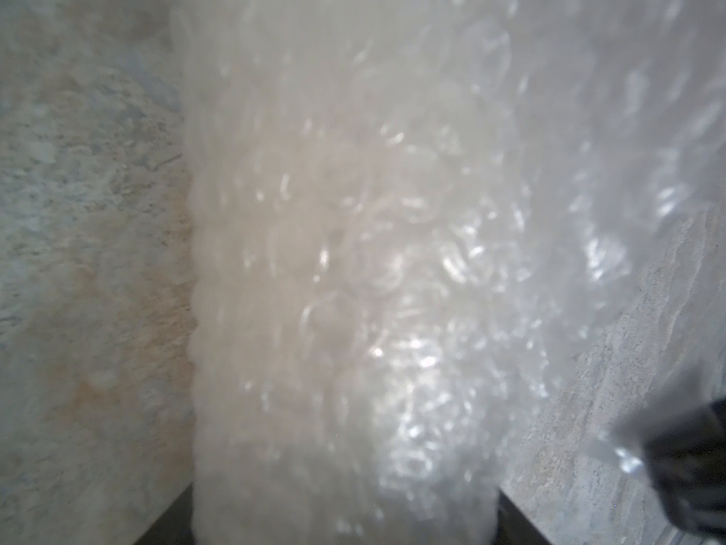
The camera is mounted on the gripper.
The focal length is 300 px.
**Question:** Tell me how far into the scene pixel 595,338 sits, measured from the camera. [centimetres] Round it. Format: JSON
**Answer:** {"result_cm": 17}

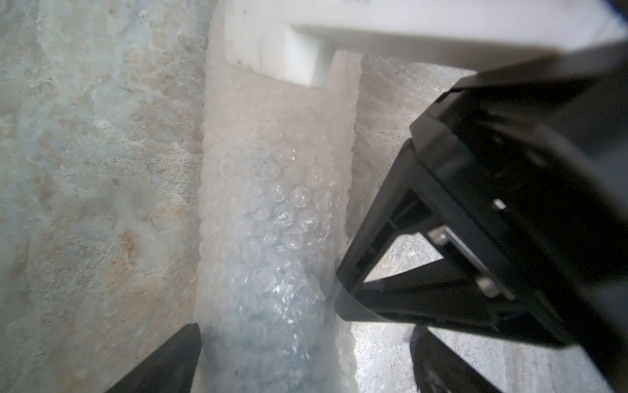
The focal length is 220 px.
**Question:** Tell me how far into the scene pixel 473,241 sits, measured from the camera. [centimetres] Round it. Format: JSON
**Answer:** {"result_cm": 6}

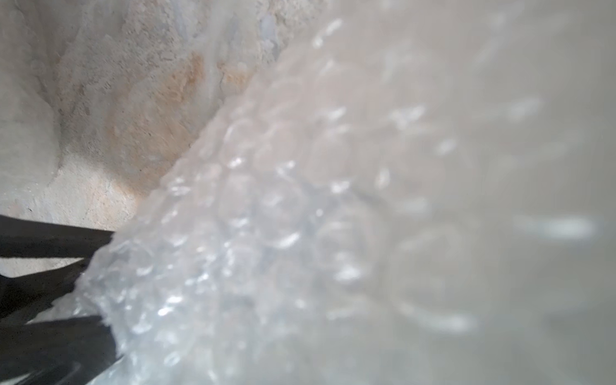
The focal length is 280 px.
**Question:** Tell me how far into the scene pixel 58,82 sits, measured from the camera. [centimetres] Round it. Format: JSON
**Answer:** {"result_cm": 18}

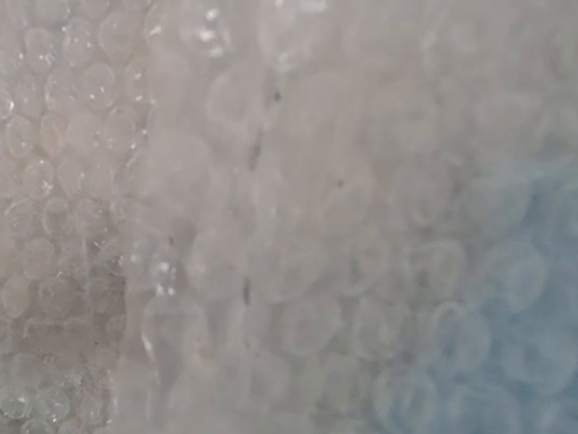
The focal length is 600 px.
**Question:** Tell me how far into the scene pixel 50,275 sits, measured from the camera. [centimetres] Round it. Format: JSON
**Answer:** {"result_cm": 15}

